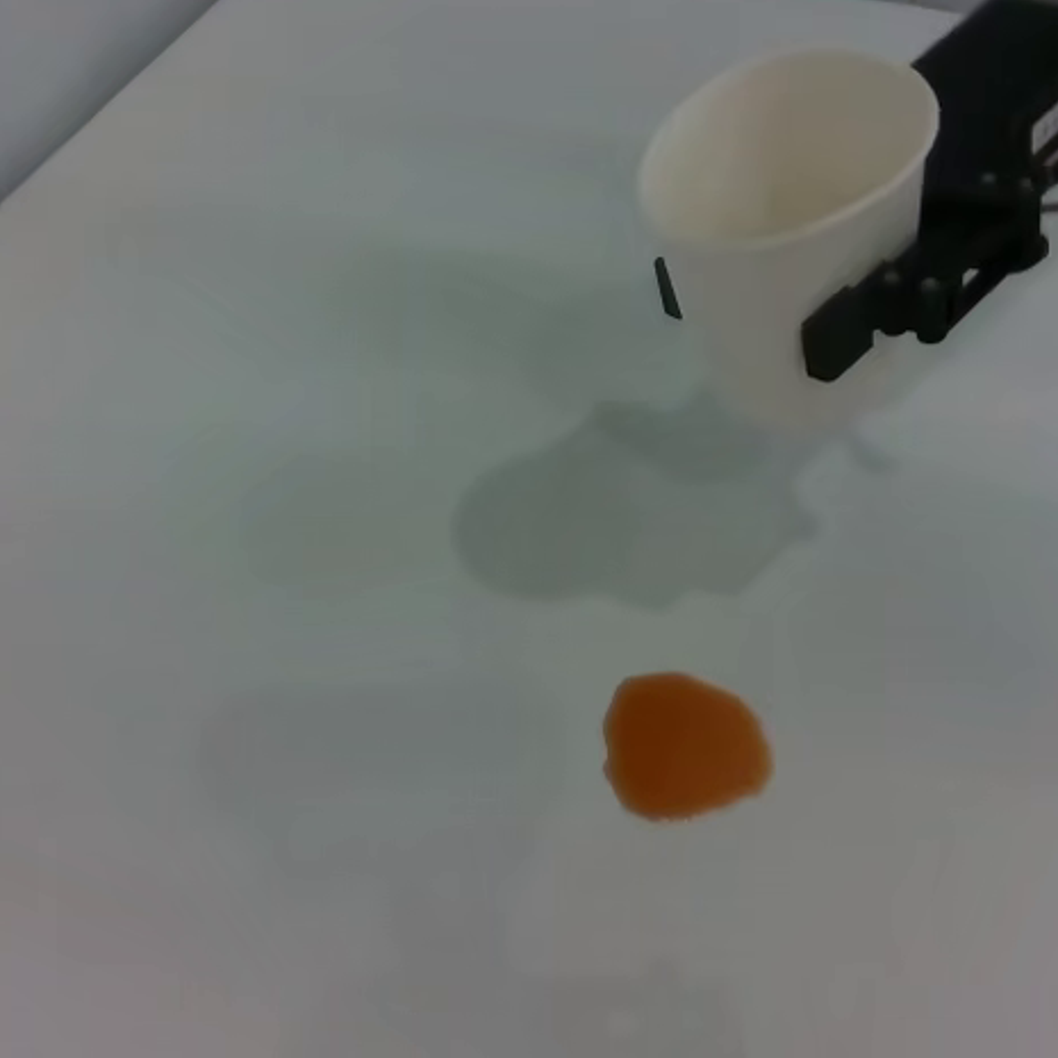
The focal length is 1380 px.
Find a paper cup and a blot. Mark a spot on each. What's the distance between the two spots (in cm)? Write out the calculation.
Paper cup: at (783, 171), depth ≈ 38.1 cm
Blot: at (688, 751), depth ≈ 40.2 cm
Gap across the image ≈ 16.4 cm
Depth gap = 40.2 - 38.1 = 2.1 cm
Distance = √(gap across the image² + depth gap²) = √(16.4² + 2.1²) = 16.5 cm
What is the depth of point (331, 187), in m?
0.628
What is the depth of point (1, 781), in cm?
38.3
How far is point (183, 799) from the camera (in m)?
0.381
